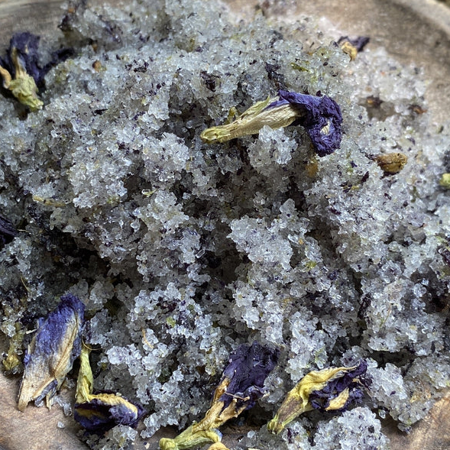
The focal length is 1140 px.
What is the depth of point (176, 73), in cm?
23.5
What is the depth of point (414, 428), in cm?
23.6
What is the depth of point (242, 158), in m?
0.236
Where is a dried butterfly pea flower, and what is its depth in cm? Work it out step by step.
Location: (283, 117)
Edges: (201, 132), (341, 117)
Size in pixels = sqrt((341 - 201)^2 + (132 - 117)^2) = 141 px
True size ≈ 2.8 cm
Depth = focal length * true size / size in pixels = 1140 * 2.8 / 141 = 22.6 cm
